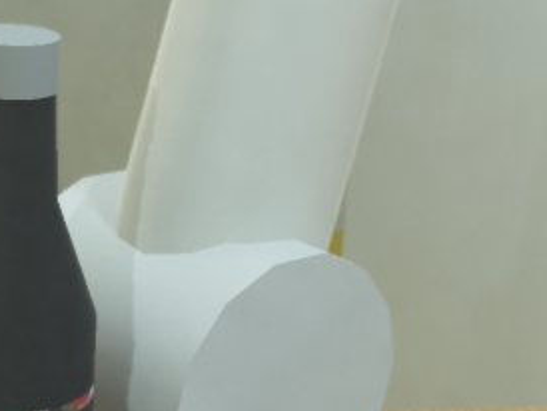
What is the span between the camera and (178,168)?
0.629 m

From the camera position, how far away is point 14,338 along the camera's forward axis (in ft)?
1.823

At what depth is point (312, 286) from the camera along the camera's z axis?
624 mm

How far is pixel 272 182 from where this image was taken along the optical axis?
625 millimetres

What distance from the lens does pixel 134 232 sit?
0.640m

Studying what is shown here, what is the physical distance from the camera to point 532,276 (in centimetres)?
156.8

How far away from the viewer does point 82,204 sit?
672mm

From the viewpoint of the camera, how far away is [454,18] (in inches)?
70.10

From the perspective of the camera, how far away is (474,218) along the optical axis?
5.641 feet
